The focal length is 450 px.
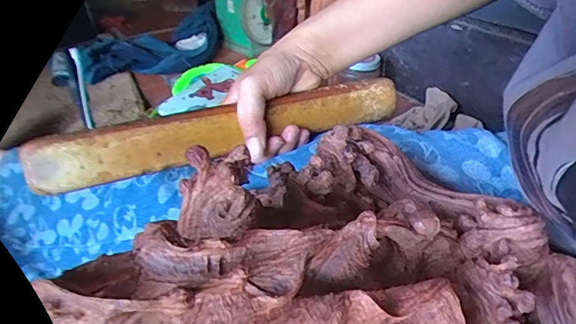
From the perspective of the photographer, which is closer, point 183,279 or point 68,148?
point 183,279

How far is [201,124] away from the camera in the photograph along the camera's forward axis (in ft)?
1.136

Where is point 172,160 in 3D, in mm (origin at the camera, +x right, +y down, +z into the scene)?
(-89, -1, 344)

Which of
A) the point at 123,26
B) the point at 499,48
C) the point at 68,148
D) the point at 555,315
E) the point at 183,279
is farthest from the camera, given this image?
the point at 123,26

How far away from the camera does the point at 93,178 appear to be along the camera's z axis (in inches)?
12.77

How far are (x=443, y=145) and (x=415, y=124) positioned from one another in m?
0.387

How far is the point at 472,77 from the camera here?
68.4 cm

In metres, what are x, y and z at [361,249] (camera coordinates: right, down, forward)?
(0.029, 0.034, 0.175)

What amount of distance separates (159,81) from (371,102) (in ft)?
1.866

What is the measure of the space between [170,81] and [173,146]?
0.558 metres

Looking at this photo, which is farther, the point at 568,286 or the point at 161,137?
the point at 161,137

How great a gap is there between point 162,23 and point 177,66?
25.5 centimetres

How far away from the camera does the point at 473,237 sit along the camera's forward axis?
222mm

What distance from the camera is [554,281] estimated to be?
8.55 inches

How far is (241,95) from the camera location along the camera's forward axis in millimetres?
354

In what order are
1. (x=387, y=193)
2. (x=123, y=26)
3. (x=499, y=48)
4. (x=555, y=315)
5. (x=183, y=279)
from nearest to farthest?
(x=183, y=279) → (x=555, y=315) → (x=387, y=193) → (x=499, y=48) → (x=123, y=26)

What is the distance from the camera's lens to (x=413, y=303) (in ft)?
0.469

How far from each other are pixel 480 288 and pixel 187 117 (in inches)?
9.33

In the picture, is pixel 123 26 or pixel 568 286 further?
pixel 123 26

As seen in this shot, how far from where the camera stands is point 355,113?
0.403 m

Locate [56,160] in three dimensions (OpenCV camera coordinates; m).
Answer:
(-0.160, -0.001, 0.310)

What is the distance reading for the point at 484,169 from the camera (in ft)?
1.042

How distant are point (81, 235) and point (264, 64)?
0.881 feet
